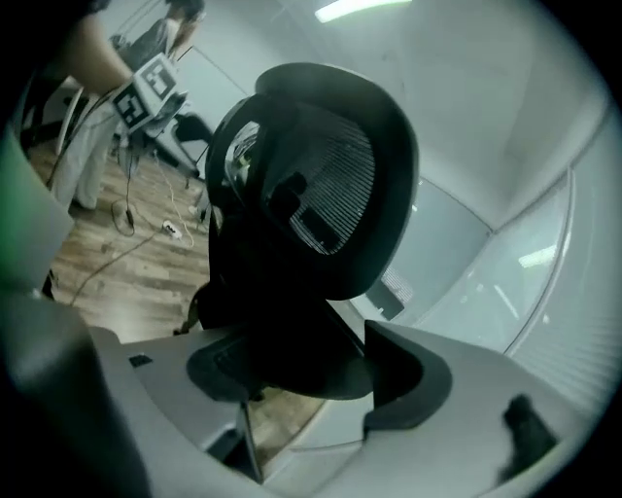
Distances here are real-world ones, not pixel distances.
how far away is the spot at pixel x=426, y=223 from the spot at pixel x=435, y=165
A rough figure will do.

0.9 metres

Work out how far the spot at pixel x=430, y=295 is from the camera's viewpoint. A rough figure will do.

1.3 metres

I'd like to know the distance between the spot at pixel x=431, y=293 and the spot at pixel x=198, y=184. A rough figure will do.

3.9 metres

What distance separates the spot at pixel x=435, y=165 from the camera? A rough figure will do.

1.5 metres

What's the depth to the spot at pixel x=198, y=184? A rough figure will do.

2.2 metres

